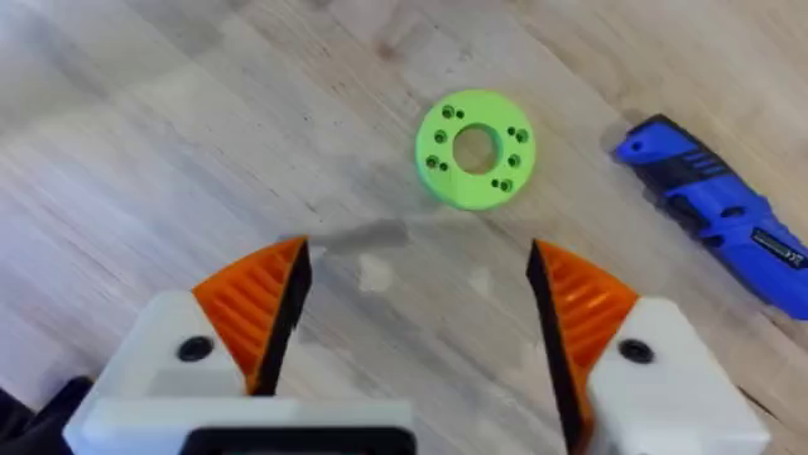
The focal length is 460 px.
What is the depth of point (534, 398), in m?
0.36
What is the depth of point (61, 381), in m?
0.34
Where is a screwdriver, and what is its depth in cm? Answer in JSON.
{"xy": [713, 207], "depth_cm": 33.2}
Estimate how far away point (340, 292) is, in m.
0.35
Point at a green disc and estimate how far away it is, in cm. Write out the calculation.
Pixel: (476, 149)
Opposite edges: (415, 149), (534, 149)
Size in the image = 534 - 415 = 119 px
Real size ≈ 8.7 cm
Distance = focal length · real size / size in the image = 460 · 8.7 / 119 = 33.6 cm
